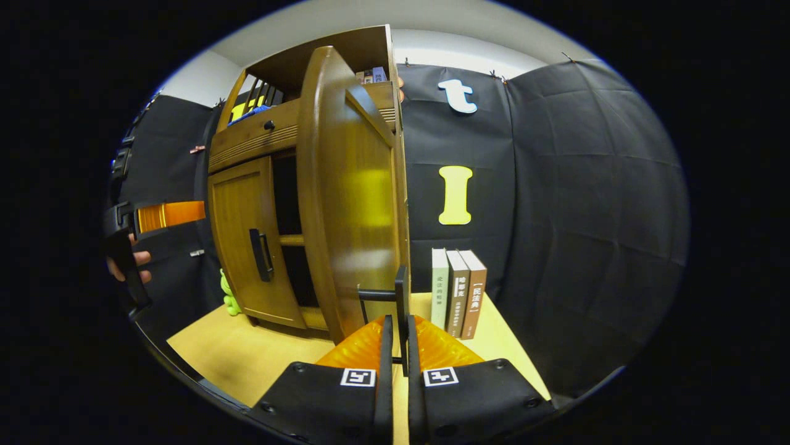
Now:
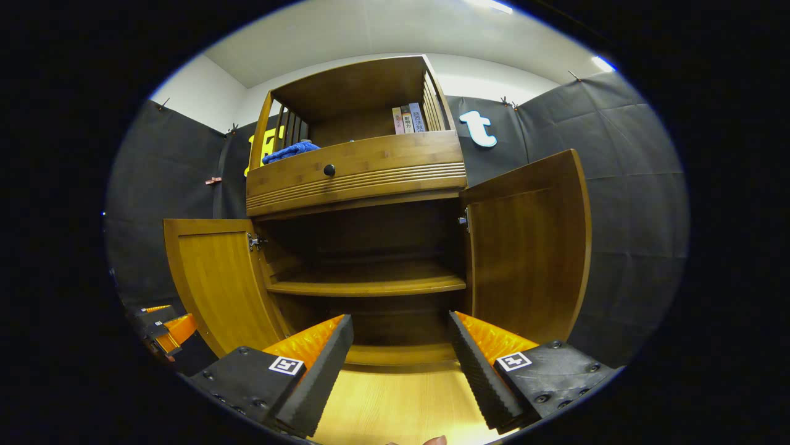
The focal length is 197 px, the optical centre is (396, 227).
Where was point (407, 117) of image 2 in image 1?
[368, 79]
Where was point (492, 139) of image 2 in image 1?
[472, 107]
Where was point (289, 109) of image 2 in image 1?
[265, 82]
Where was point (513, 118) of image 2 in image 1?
[500, 90]
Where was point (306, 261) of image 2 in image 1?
hidden
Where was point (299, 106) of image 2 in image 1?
[273, 78]
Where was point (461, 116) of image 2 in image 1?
[440, 83]
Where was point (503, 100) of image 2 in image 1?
[492, 73]
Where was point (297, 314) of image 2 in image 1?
hidden
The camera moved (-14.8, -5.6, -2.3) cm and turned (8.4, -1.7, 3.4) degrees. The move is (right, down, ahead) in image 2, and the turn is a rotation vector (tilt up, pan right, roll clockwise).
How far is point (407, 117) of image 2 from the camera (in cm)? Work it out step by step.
In image 1: (368, 79)
Lens distortion: too large to triangulate
Estimated depth ≈ 59.5 cm
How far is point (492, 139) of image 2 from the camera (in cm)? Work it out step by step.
In image 1: (472, 107)
Lens distortion: too large to triangulate
Estimated depth ≈ 88.8 cm
